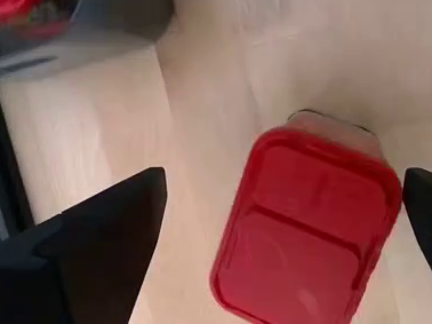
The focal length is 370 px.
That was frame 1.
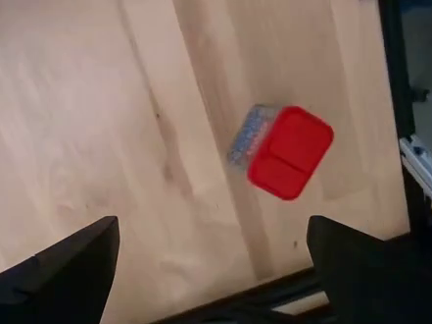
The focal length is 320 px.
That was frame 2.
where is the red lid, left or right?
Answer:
right
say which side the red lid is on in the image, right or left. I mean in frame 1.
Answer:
right
